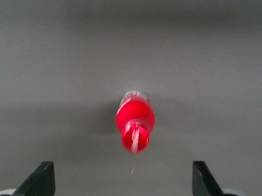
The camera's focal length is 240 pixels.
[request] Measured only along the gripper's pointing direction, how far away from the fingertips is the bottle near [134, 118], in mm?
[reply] 111mm.
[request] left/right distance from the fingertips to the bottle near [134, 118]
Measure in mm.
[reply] 8mm right.
